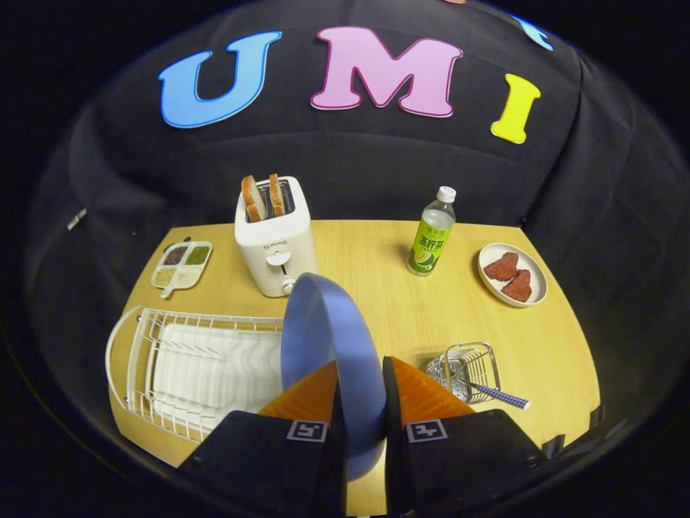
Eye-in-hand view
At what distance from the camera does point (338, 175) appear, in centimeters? 57.9 cm.
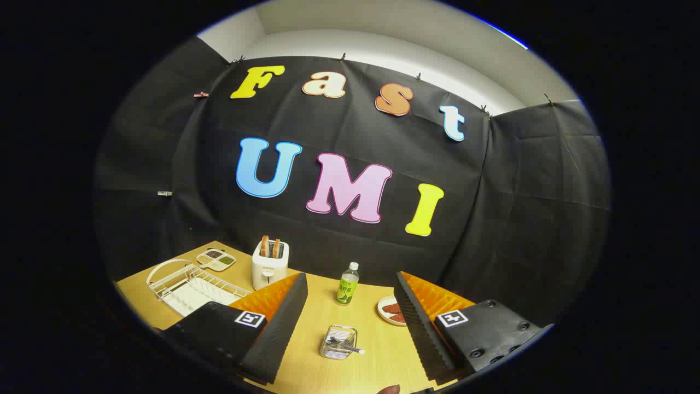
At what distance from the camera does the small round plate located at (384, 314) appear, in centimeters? 51.1 cm.
